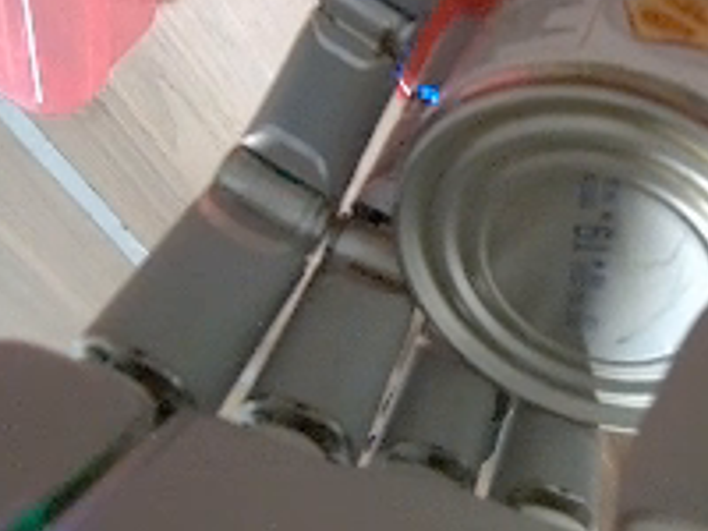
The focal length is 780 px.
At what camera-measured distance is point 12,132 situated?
0.41m

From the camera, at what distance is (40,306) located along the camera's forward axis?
551mm

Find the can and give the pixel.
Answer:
[628,111]

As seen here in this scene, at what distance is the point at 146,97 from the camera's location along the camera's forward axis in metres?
0.34

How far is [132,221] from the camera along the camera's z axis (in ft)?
1.38

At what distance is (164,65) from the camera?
0.32 meters

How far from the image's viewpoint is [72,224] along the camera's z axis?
1.480 ft

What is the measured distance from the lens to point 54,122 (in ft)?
1.27
